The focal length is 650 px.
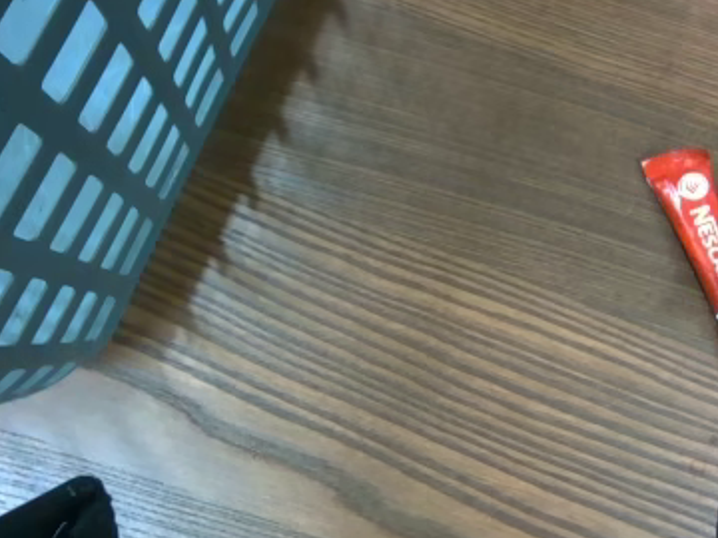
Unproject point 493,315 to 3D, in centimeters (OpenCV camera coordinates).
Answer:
(6.8, 2.4, 32.0)

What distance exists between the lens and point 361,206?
1.094 ft

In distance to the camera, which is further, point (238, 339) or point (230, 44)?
point (238, 339)

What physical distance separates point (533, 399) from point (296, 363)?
0.388 feet

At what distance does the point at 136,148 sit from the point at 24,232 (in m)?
0.06

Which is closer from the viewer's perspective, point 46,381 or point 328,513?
point 46,381

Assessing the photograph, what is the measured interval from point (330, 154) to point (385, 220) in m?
0.04

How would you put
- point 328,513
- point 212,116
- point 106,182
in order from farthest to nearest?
point 212,116
point 328,513
point 106,182

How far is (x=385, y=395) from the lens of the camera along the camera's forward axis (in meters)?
0.32

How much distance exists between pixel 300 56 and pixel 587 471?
0.26 m

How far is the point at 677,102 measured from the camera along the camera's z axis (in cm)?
33.4

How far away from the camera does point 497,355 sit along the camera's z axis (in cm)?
31.6

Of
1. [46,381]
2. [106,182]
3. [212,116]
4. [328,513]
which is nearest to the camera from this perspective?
[106,182]

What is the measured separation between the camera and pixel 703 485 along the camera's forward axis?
0.30 metres

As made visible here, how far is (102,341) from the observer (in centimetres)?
31.4

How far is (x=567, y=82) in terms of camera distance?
1.112 ft

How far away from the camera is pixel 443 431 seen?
0.31 meters

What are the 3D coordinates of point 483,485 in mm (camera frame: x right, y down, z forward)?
(61, 105, 306)

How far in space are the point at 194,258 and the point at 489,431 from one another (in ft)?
0.56

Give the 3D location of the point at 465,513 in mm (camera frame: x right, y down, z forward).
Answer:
(52, 118, 305)

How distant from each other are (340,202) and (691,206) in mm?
178

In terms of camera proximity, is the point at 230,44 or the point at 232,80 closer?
the point at 230,44

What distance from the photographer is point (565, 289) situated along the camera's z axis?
320 millimetres
